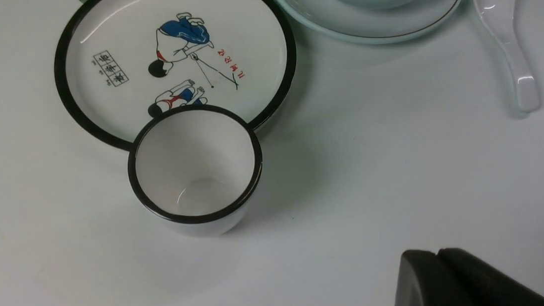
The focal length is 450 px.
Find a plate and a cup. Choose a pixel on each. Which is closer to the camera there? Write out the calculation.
Plate: at (168, 47), depth ~ 38.2 cm
Cup: at (195, 161), depth ~ 31.1 cm
Compare the depths: 31.1 < 38.2
Closer to the camera: cup
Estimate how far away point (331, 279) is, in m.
0.308
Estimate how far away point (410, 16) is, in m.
0.403
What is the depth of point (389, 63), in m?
0.392
